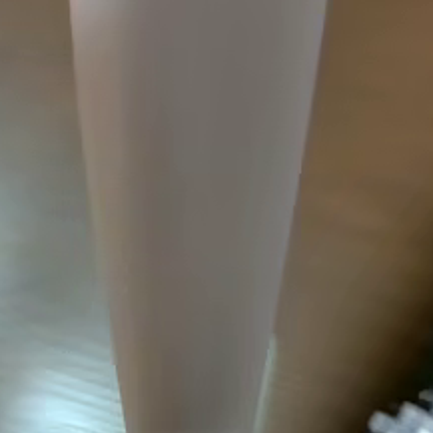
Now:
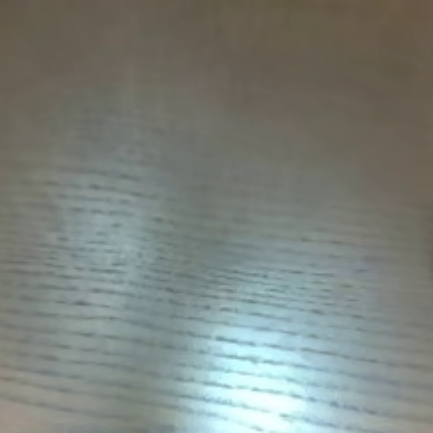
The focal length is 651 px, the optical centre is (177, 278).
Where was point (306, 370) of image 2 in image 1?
out of view
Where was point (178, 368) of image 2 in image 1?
out of view
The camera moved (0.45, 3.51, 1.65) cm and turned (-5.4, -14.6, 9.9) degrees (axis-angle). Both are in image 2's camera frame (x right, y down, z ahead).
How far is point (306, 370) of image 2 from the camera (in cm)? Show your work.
Match in image 1: out of view, so can't triangulate
Depth by eye ≈ 25.8 cm
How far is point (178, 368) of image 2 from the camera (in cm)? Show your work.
Match in image 1: out of view, so can't triangulate
Depth by eye ≈ 26.0 cm
